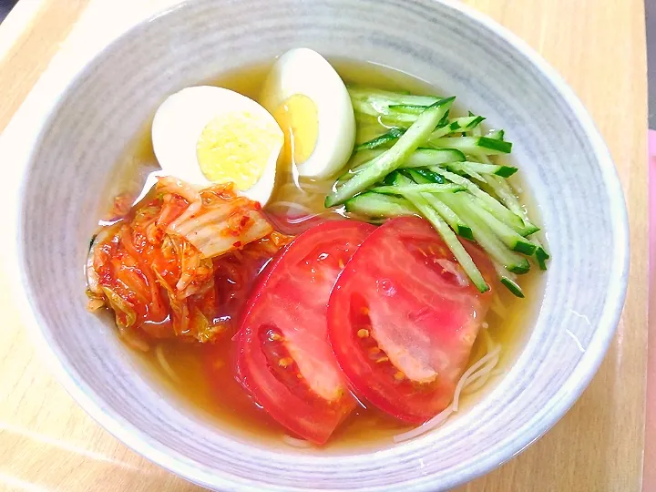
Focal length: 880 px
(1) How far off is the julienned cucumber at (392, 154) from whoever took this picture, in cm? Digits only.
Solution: 30.0
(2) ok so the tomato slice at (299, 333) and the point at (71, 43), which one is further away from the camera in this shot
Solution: point at (71, 43)
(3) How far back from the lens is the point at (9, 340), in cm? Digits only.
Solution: 28.1
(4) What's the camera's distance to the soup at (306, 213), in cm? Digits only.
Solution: 31.2
